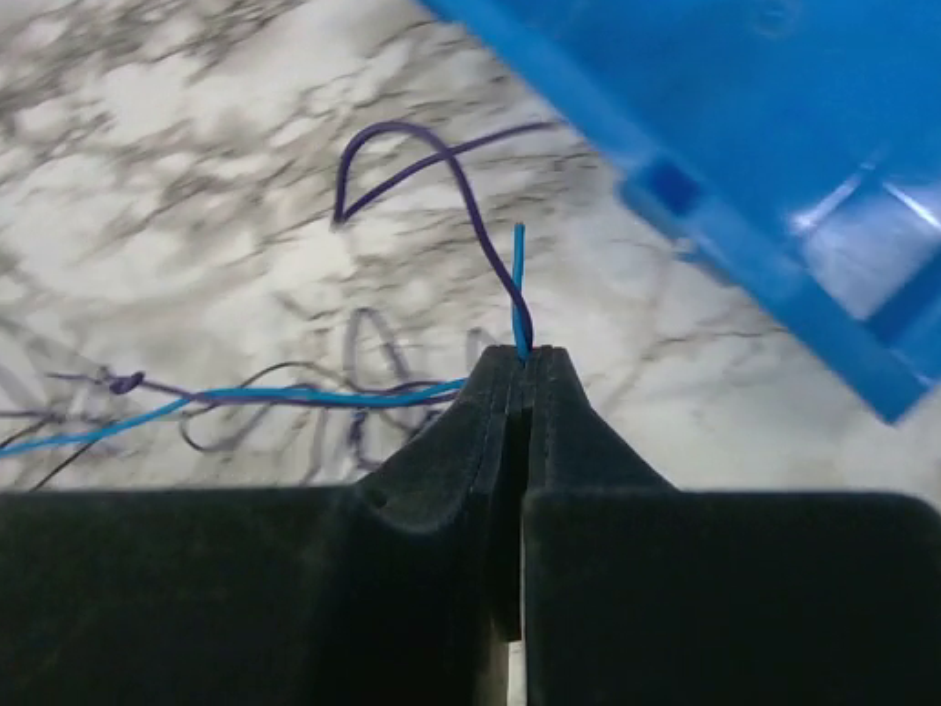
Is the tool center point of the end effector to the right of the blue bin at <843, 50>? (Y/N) N
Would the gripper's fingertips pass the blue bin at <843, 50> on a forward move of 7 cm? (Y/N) N
